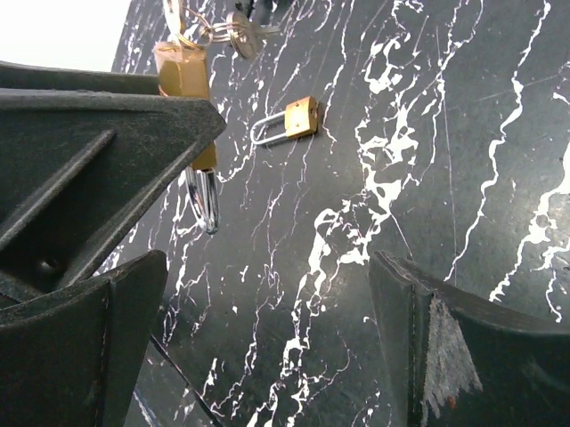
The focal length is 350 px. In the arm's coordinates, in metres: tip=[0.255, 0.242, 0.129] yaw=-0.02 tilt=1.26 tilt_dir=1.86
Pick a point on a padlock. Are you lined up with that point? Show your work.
Padlock: at (301, 113)
Where the gripper would land if lowered vertically: (387, 273)
Offset right in the image: about -0.055 m
Offset up in the image: about 0.131 m
Image right, in the arm's axes = (cos(yaw), sin(yaw)) = (cos(-0.02), sin(-0.02)) = (1.000, -0.020)
Image up, in the arm's axes = (-sin(yaw), cos(yaw)) = (0.020, 1.000)
Move = offset right * image right + offset up * image up = -0.055 * (1.000, -0.020) + 0.131 * (0.020, 1.000) = (-0.052, 0.132) m
Target = tip + move = (0.255, 0.242) + (-0.052, 0.132) = (0.203, 0.374) m
Distance to move = sqrt((-0.052)^2 + 0.132^2) = 0.142 m
Lined up (within 0.02 m)? 0.142 >= 0.02, so no
